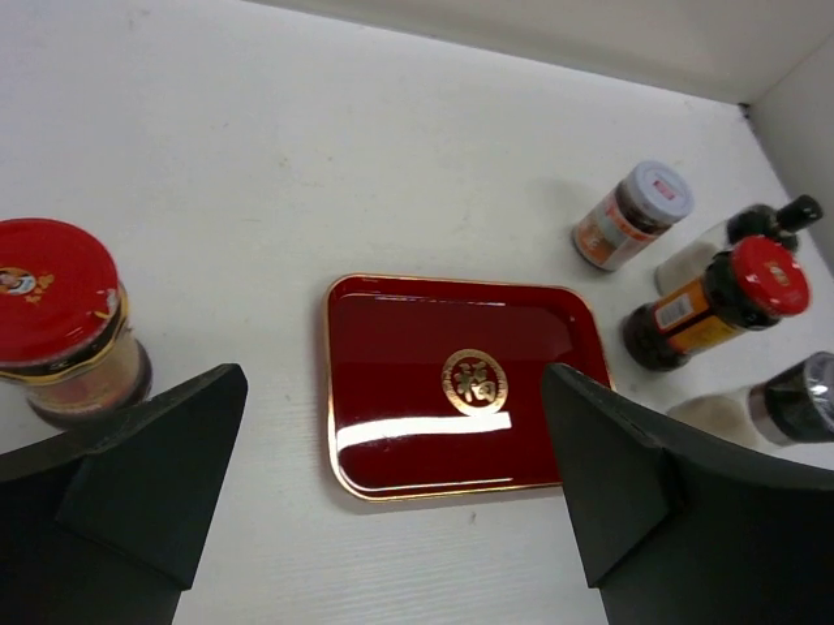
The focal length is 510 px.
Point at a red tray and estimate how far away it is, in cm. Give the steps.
Pixel: (435, 361)
Edges: (467, 281), (472, 491)
Apparent span = √((472 − 467)² + (491 − 281)²) = 210 px
Actual span ≈ 16.7 cm
Depth = focal length × actual span ÷ apparent span = 510 × 16.7 ÷ 210 = 40.6 cm
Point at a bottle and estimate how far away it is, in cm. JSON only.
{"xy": [779, 224], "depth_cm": 42.0}
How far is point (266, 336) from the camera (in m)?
0.367
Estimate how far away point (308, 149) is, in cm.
45.5
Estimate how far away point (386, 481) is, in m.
0.343
